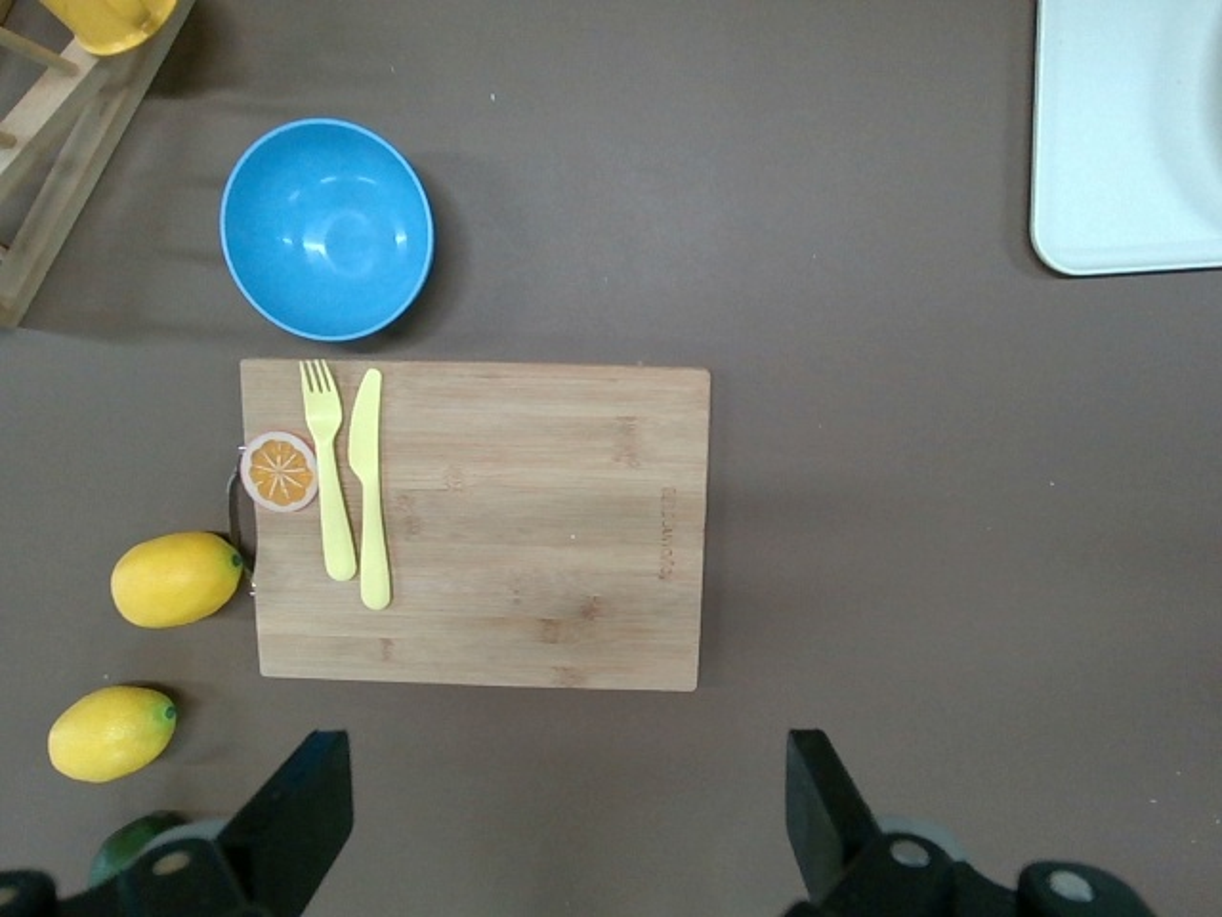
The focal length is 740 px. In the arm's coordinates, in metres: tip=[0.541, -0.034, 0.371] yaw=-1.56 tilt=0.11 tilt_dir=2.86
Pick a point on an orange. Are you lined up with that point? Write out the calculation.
Orange: pixel (277, 459)
Where the gripper would land: (619, 454)
Offset right in the picture ≈ -0.242 m
Offset up in the picture ≈ 0.001 m
Picture right, in the arm's axes = (cos(yaw), sin(yaw)) = (cos(-1.56), sin(-1.56)) = (0.011, -1.000)
Picture up, in the arm's axes = (-sin(yaw), cos(yaw)) = (1.000, 0.011)
Move = offset right × picture right + offset up × picture up = -0.242 × (0.011, -1.000) + 0.001 × (1.000, 0.011) = (-0.002, 0.242) m
Goal = tip + move = (0.541, -0.034) + (-0.002, 0.242) = (0.539, 0.208) m
Length of the move = √((-0.002)² + 0.242²) = 0.242 m
Lined up (within 0.02 m)? 0.242 ≥ 0.02, so no
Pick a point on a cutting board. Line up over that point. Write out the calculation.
Cutting board: pixel (545, 486)
Where the gripper would land: (619, 454)
Offset right in the picture ≈ -0.053 m
Offset up in the picture ≈ -0.021 m
Picture right, in the arm's axes = (cos(yaw), sin(yaw)) = (cos(-1.56), sin(-1.56)) = (0.011, -1.000)
Picture up, in the arm's axes = (-sin(yaw), cos(yaw)) = (1.000, 0.011)
Move = offset right × picture right + offset up × picture up = -0.053 × (0.011, -1.000) + (-0.021) × (1.000, 0.011) = (-0.022, 0.053) m
Goal = tip + move = (0.541, -0.034) + (-0.022, 0.053) = (0.519, 0.019) m
Length of the move = √((-0.022)² + 0.053²) = 0.057 m
Lined up before the move (within 0.02 m)? 0.057 ≥ 0.02, so no
